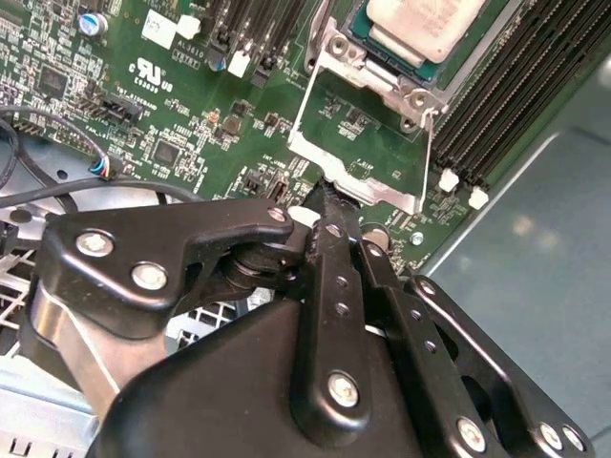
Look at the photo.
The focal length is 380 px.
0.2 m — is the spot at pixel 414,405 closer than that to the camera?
yes

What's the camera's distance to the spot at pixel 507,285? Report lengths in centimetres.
approx. 17.7 cm

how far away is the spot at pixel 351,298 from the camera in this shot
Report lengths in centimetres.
approx. 8.8 cm

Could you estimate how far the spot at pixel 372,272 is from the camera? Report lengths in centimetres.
approx. 11.3 cm

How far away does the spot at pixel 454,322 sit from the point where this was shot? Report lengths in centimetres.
approx. 10.7 cm

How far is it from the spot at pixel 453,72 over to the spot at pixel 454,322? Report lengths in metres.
approx. 0.125 m

